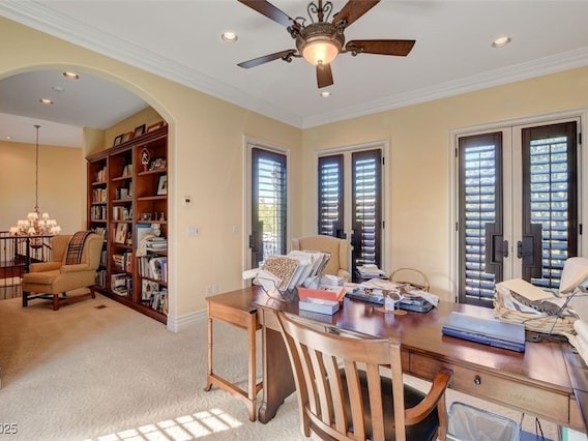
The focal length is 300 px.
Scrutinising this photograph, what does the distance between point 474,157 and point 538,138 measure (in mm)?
604

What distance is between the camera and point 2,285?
5.41m

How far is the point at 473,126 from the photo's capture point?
356 centimetres

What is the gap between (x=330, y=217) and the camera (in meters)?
4.76

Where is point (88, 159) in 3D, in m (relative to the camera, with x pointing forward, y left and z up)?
(5.11, 3.57, 1.05)

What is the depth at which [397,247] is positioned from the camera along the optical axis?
4.10 metres

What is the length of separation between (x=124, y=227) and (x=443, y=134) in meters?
4.62

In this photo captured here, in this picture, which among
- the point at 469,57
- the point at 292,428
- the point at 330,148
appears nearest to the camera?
the point at 292,428

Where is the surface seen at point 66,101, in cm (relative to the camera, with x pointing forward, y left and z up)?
(416, 322, 168)

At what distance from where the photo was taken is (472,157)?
3602 mm

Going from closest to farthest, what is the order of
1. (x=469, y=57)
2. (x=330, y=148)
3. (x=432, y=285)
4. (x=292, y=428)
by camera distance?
1. (x=292, y=428)
2. (x=469, y=57)
3. (x=432, y=285)
4. (x=330, y=148)

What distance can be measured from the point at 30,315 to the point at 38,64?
123 inches

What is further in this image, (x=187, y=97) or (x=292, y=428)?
(x=187, y=97)

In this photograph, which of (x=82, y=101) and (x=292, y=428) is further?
(x=82, y=101)

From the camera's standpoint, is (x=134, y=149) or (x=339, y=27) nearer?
(x=339, y=27)

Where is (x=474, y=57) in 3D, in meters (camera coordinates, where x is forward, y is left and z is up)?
(3.09, -1.86, 1.68)

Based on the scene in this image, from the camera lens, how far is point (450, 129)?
3710 millimetres

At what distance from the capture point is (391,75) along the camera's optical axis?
11.3ft

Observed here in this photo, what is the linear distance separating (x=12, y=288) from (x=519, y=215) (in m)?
7.79

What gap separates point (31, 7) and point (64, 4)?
0.24 metres

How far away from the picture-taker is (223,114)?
12.5 ft

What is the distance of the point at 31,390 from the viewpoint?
217cm

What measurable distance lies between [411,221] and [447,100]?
156 cm
